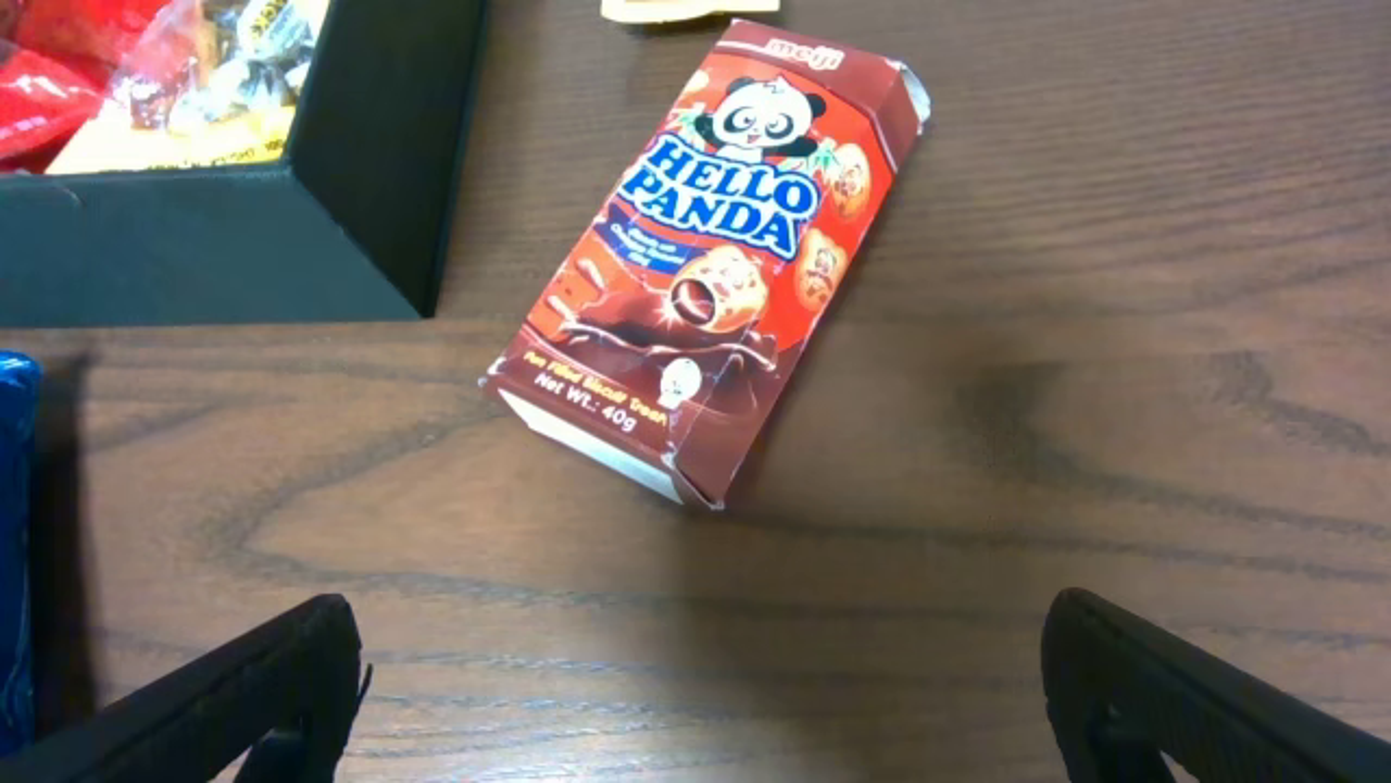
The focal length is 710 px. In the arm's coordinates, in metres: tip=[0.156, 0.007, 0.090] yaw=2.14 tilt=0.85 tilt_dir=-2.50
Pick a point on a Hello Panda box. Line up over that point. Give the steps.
Hello Panda box: at (644, 366)
Going straight down, the gripper lands at: (723, 674)
Gap right in the picture ≈ -0.017 m
Gap up in the picture ≈ 0.070 m
Picture right, in the arm's axes = (cos(yaw), sin(yaw)) = (cos(2.14), sin(2.14)) = (-0.539, 0.842)
Picture up, in the arm's axes = (-sin(yaw), cos(yaw)) = (-0.842, -0.539)
Move = gap right × picture right + gap up × picture up = -0.017 × (-0.539, 0.842) + 0.070 × (-0.842, -0.539) = (-0.050, -0.052) m
Target = tip + move = (0.156, 0.007) + (-0.050, -0.052) = (0.106, -0.045) m
Length of the move = √((-0.050)² + (-0.052)²) = 0.072 m
Lined up before moving (within 0.02 m)? 0.072 ≥ 0.02, so no
